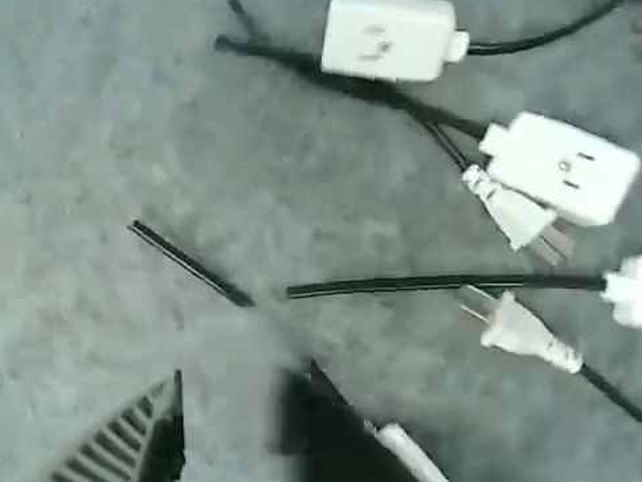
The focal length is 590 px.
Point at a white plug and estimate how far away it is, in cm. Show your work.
Position in the image: (387, 33)
Endpoints: (327, 25), (467, 46)
Span in pixels = sqrt((467 - 327)**2 + (46 - 25)**2) = 142 px
Physical span ~ 5.7 cm
Depth = focal length * physical span / span in pixels = 590 * 5.7 / 142 = 23.7 cm
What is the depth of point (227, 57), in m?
0.268
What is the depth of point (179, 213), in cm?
26.9
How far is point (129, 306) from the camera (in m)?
0.271
